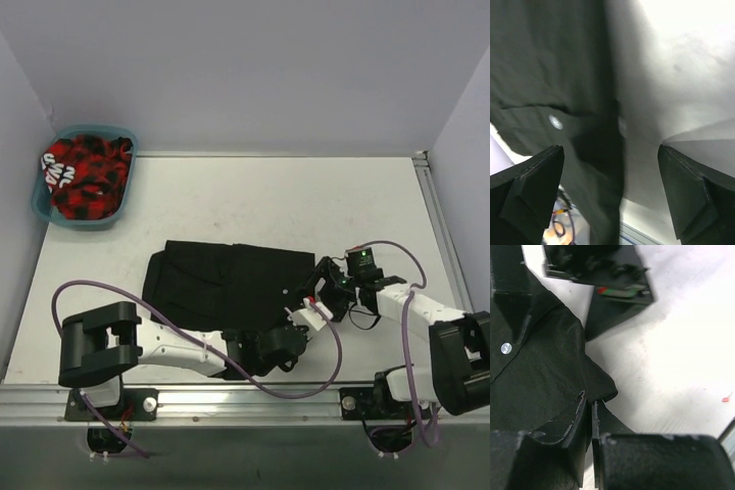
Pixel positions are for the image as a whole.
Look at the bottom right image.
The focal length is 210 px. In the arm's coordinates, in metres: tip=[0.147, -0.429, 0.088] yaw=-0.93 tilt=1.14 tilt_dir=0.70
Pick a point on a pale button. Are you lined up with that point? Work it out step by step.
Pale button: at (505, 348)
Where the gripper would land if lowered straight down: (602, 404)
Gap right in the image: about -0.103 m
Gap up in the image: about 0.057 m
Image right, in the arm's axes = (cos(yaw), sin(yaw)) = (cos(-0.93), sin(-0.93)) = (0.598, -0.802)
Image up, in the arm's axes = (-sin(yaw), cos(yaw)) = (0.802, 0.598)
Move = gap right * image right + gap up * image up = -0.103 * (0.598, -0.802) + 0.057 * (0.802, 0.598) = (-0.016, 0.117) m
Target = tip + move = (0.147, -0.429) + (-0.016, 0.117) = (0.131, -0.312) m
Distance to move = sqrt((-0.016)^2 + 0.117^2) = 0.118 m
Lined up (within 0.02 m)? 0.118 >= 0.02, so no
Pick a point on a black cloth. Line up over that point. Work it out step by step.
Black cloth: at (510, 375)
Where the gripper would land if lowered straight down: (602, 404)
Gap right in the image: about -0.095 m
Gap up in the image: about 0.027 m
Image right, in the arm's axes = (cos(yaw), sin(yaw)) = (cos(-0.93), sin(-0.93)) = (0.598, -0.802)
Image up, in the arm's axes = (-sin(yaw), cos(yaw)) = (0.802, 0.598)
Move = gap right * image right + gap up * image up = -0.095 * (0.598, -0.802) + 0.027 * (0.802, 0.598) = (-0.035, 0.092) m
Target = tip + move = (0.147, -0.429) + (-0.035, 0.092) = (0.112, -0.337) m
Distance to move = sqrt((-0.035)^2 + 0.092^2) = 0.098 m
Already lined up (within 0.02 m)? 0.098 >= 0.02, so no
